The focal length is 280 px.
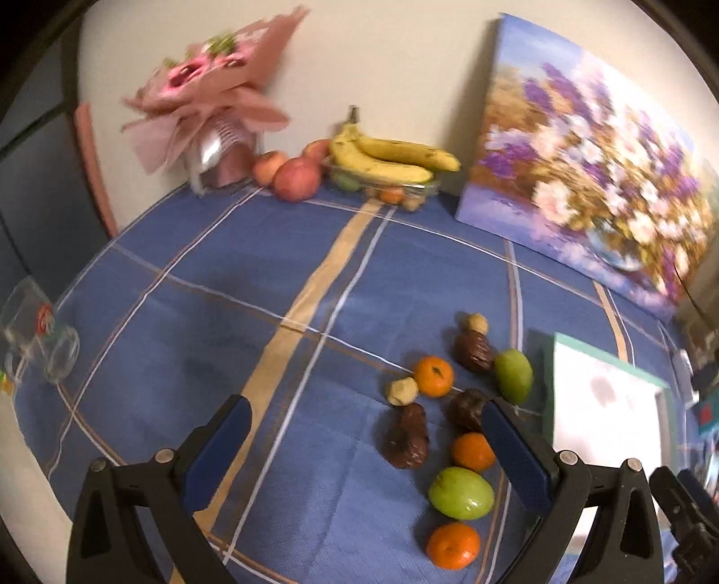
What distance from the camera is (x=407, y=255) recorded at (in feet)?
1.107

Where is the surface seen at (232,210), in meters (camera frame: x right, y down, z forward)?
(-0.208, -0.166, 0.378)

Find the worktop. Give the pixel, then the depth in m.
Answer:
(224, 279), 0.287 m

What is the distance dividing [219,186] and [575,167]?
0.596 metres

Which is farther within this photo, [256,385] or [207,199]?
[207,199]

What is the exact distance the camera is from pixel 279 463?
0.593 ft

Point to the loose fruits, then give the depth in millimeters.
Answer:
[468,410], 197 millimeters

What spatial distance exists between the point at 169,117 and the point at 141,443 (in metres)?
0.413

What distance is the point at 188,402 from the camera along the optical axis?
0.648ft

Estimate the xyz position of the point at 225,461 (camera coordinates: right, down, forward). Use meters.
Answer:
(-0.048, 0.050, 0.077)

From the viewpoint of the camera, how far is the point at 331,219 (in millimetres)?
375

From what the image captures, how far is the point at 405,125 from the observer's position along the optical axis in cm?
39.3

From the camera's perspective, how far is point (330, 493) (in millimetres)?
172

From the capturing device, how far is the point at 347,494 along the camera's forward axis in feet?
0.567

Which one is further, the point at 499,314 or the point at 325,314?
the point at 499,314

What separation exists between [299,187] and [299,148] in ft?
0.550

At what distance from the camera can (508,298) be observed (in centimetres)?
31.1

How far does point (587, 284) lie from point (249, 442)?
1.753 feet

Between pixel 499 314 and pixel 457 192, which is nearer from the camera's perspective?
pixel 499 314
